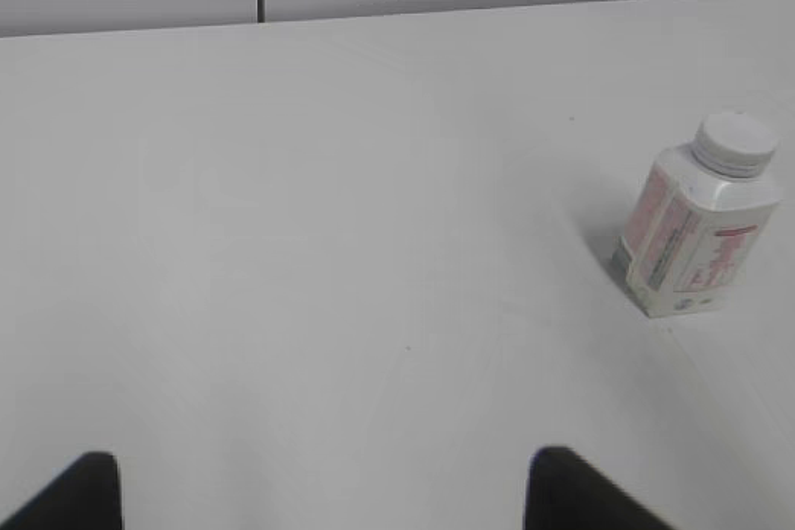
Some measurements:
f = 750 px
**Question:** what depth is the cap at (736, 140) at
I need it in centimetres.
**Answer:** 34.9 centimetres

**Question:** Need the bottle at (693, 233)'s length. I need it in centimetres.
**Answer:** 10.7 centimetres

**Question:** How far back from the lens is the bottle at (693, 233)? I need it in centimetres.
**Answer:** 36.0 centimetres

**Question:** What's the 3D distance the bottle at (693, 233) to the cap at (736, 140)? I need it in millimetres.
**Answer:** 46 millimetres

